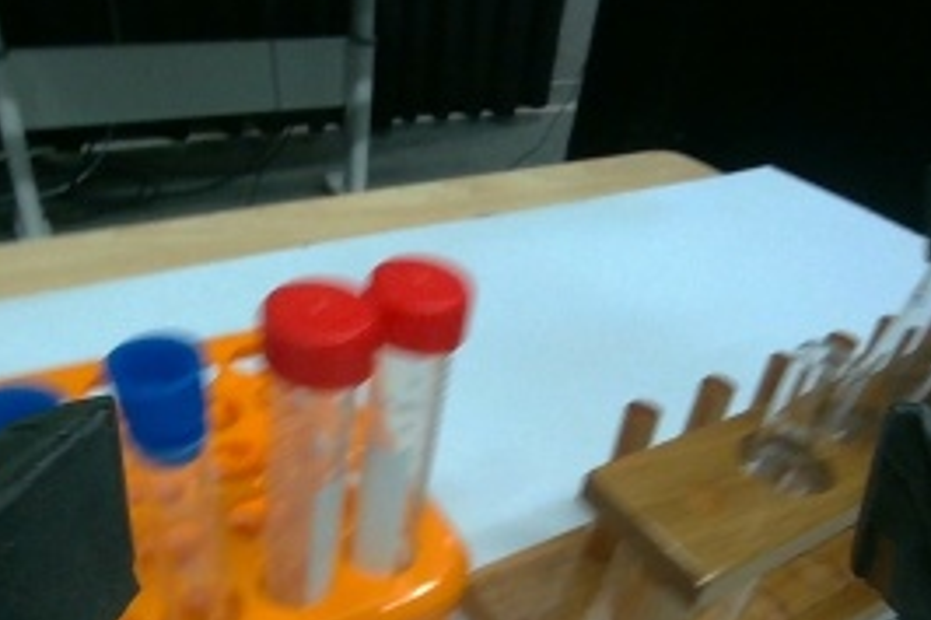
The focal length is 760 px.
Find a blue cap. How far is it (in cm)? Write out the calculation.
Pixel: (155, 362)
Opposite edges: (155, 338), (155, 460)
Size in pixels = 460 − 338 = 122 px
Actual size ≈ 2.1 cm
Distance from the camera = focal length × actual size / size in pixels = 760 × 2.1 / 122 = 13.1 cm
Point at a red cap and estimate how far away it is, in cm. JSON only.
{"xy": [418, 292], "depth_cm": 14.4}
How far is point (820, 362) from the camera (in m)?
0.169
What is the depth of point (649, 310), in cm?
40.1
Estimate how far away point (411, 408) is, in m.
0.156
